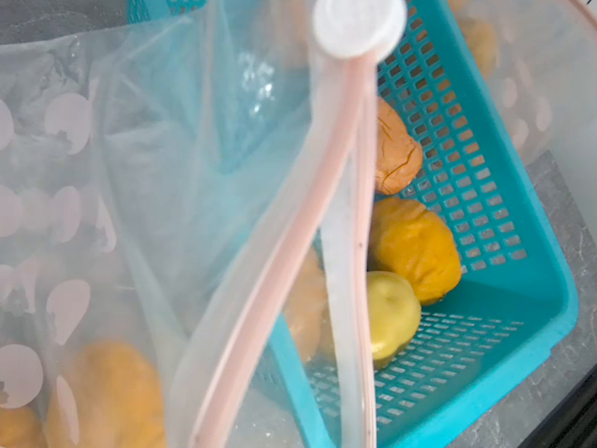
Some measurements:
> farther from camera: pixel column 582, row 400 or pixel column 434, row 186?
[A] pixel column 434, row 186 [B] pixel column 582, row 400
[B]
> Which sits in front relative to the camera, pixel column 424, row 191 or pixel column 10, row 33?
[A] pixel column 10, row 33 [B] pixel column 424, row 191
[A]
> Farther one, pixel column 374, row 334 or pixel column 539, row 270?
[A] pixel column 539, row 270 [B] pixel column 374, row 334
[A]
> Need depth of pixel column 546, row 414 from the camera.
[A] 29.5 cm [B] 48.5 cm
[B]
